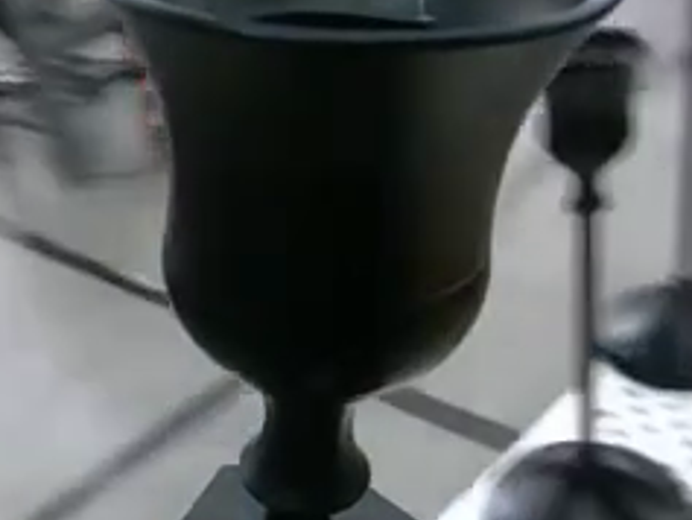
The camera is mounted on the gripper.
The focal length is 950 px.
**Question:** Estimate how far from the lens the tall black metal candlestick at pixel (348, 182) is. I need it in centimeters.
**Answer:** ~7.4 cm

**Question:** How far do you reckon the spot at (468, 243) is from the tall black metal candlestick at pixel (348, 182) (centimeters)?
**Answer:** ~1.5 cm

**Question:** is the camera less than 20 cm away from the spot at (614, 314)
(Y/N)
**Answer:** N

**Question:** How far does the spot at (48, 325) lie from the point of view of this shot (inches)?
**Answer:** ~99.4 in

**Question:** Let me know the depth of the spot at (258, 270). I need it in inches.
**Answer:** ~3.1 in

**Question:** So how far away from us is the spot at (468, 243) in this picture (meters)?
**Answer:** ~0.084 m

